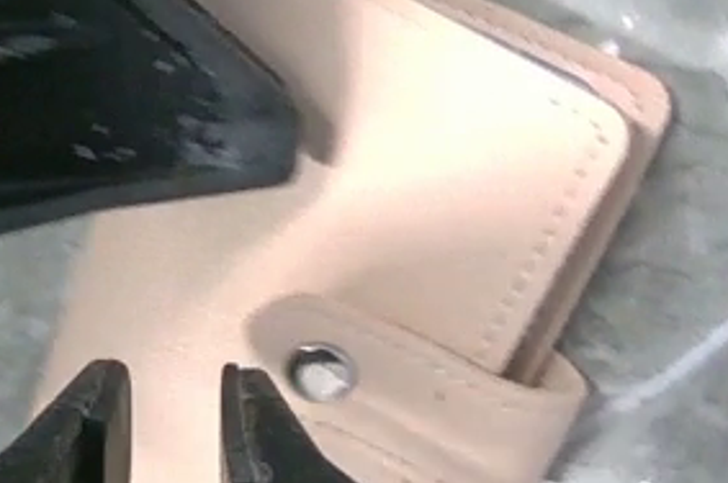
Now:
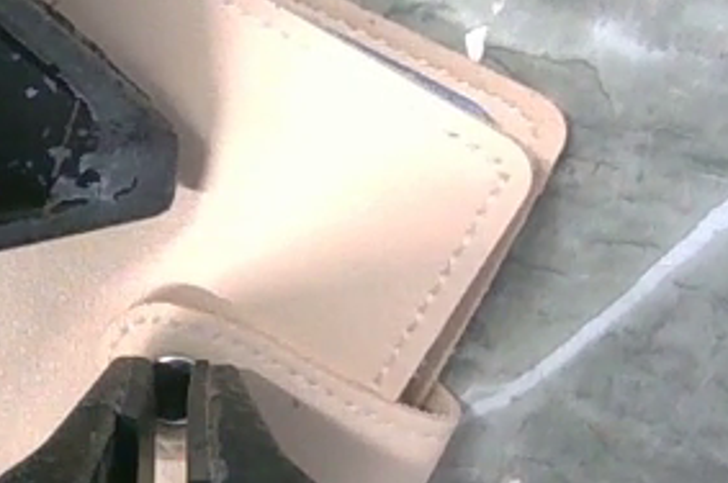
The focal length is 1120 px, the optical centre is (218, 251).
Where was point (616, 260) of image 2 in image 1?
out of view
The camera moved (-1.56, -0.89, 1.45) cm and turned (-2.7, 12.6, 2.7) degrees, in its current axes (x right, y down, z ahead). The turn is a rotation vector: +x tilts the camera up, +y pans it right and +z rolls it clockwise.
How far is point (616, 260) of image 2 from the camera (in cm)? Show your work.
Match in image 1: out of view, so can't triangulate
Estimated depth ≈ 14.4 cm
